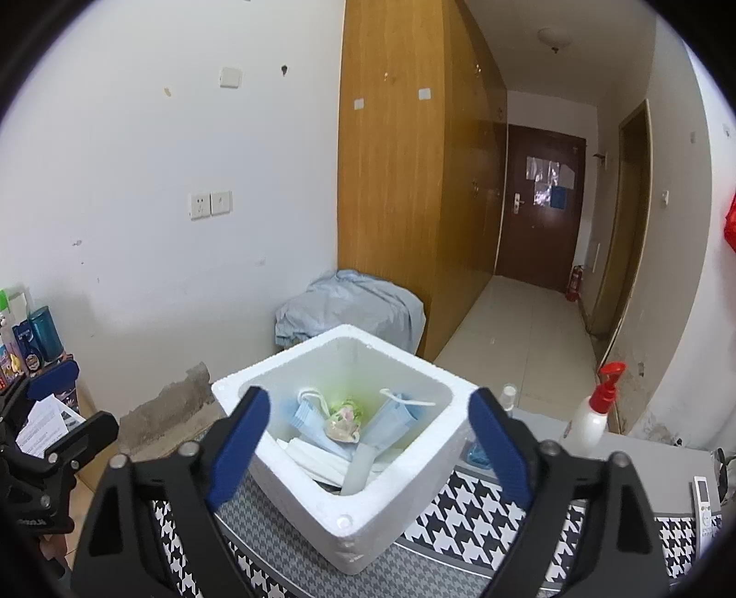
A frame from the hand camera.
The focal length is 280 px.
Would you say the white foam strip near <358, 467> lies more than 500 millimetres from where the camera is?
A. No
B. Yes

A. No

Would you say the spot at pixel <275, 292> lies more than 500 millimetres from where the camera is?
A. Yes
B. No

A. Yes

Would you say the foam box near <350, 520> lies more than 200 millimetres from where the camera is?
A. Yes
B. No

B. No

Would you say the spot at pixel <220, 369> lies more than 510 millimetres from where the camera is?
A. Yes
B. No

A. Yes

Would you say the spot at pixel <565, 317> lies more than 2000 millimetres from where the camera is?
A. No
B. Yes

B. Yes

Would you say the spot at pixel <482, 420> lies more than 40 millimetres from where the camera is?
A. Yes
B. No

A. Yes

